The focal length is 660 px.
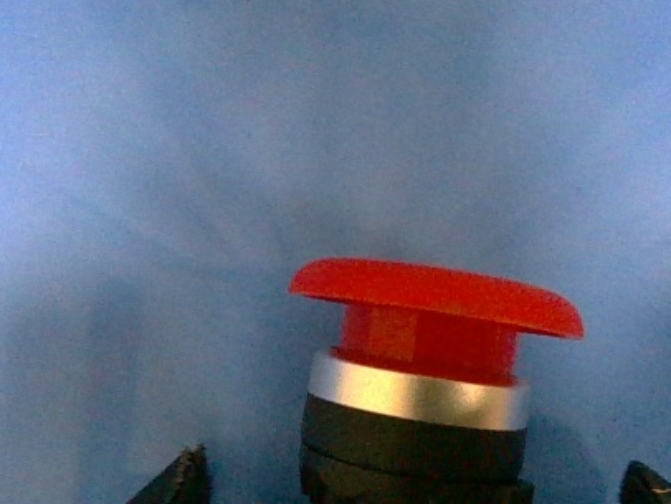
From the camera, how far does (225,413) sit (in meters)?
0.111

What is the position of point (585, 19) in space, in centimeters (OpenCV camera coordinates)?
(4.7, -4.3, 12.7)

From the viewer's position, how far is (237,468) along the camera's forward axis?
10.9 centimetres

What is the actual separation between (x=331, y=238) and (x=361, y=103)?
2.6 centimetres

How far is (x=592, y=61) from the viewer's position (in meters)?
0.125

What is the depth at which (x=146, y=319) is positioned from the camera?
115 mm

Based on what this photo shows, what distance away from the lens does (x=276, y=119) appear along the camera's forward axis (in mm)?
123

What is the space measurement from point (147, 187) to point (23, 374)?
3.9 centimetres

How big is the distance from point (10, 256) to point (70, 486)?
0.041 metres

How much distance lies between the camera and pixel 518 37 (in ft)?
0.415

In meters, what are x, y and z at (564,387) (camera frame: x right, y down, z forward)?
(0.040, 0.024, 0.112)

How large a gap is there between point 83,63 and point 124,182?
24mm

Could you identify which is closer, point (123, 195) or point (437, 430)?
point (437, 430)

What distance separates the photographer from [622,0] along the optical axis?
127 mm

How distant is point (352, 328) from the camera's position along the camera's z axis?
0.092 m

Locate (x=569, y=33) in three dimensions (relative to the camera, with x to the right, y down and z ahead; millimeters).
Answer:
(44, -40, 127)

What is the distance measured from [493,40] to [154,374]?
0.087 metres

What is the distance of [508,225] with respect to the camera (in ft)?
0.391

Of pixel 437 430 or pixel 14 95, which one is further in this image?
pixel 14 95
